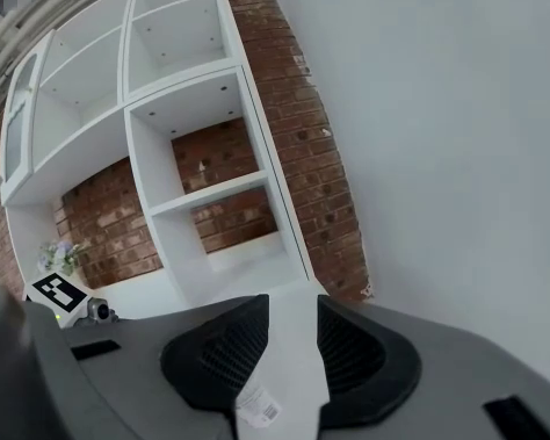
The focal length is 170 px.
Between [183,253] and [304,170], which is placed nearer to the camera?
[183,253]

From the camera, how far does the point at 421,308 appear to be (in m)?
0.434

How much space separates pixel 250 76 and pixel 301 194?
1.468 ft

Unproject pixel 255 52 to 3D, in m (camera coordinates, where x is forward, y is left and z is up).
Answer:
(0.581, 0.098, 0.724)

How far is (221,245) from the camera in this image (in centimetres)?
66.3

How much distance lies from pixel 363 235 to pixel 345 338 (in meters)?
0.697

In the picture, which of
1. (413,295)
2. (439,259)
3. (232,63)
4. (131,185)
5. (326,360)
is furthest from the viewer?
(131,185)

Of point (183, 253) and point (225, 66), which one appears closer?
point (225, 66)

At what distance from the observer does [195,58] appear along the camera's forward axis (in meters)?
0.499

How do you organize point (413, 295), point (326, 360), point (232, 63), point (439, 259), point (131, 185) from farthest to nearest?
point (131, 185) > point (413, 295) > point (439, 259) > point (232, 63) > point (326, 360)

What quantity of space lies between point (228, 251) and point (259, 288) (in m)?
0.236

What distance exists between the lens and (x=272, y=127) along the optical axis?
2.066 ft

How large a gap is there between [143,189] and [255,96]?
306mm

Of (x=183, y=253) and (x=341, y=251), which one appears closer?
(x=183, y=253)

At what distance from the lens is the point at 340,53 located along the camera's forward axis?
0.399 m

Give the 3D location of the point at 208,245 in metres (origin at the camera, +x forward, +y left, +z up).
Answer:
(0.658, 0.256, -0.099)

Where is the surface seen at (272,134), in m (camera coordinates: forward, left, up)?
(0.633, 0.015, 0.331)

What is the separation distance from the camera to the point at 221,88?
0.355 meters

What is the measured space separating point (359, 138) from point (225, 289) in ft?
1.999

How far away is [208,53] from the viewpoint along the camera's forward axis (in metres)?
0.501

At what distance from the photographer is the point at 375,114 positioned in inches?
15.51

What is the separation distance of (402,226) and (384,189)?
0.412ft

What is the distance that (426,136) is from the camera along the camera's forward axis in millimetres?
275
